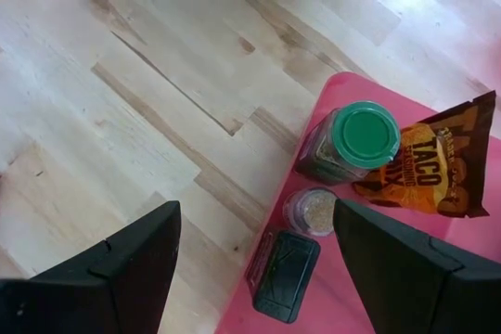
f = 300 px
Prompt: Using the camera on my hand, how far up or down is the green-lidded jar @ (354, 139) from where I point (mm)? Answer in JSON. Count down as positive.
Response: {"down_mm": -5}

Prompt: With depth held fixed, what translation aligns the gripper with the black box @ (283, 273) (mm)? Answer in JSON. Use signs: + is right and down.
Response: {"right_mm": 21, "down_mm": 83}

Prompt: How do I reposition the tool tip sideways and up or down so it's aimed at the pink tray @ (341, 288) (mm)? Answer in JSON. Use signs: + is right and down.
Response: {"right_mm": 88, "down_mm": 150}

Prompt: Checking alignment with the taco packet @ (438, 167): does the arm go left or right? Answer in JSON.
Response: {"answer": "right"}

Prompt: left or right of the jaws: the green-lidded jar @ (354, 139)
Answer in JSON.
Response: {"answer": "right"}

Prompt: The pink tray @ (341, 288) — depth (mm)? Answer in JSON.
Response: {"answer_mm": 281}

